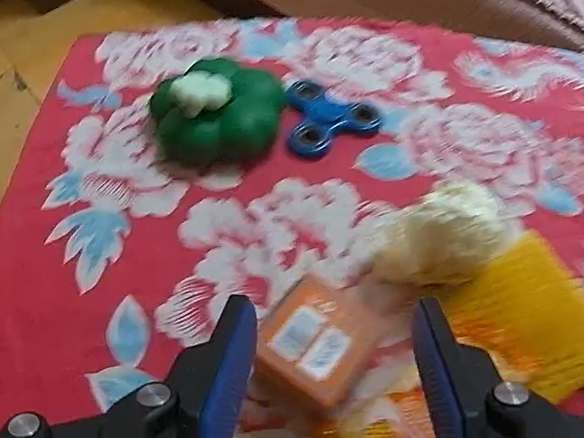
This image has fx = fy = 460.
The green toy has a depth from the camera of 28 centimetres.
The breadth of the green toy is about 9 centimetres.
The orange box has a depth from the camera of 18 centimetres.
